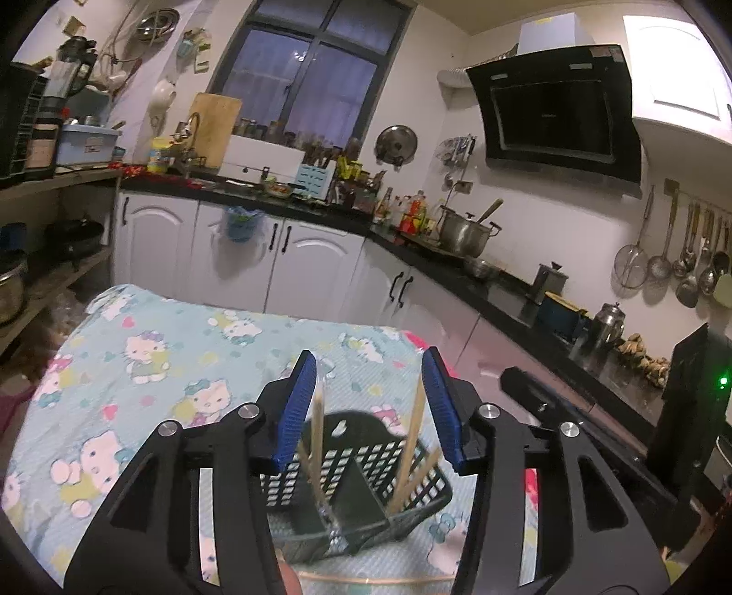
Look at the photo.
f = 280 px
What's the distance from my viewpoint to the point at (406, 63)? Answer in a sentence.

From where the picture was taken, the point at (406, 63) is about 155.9 cm away.

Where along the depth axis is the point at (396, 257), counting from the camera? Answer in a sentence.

The z-distance from the camera to the point at (396, 257) is 112.2 cm.

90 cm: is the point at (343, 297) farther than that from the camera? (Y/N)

Y.

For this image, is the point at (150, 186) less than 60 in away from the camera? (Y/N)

Y.

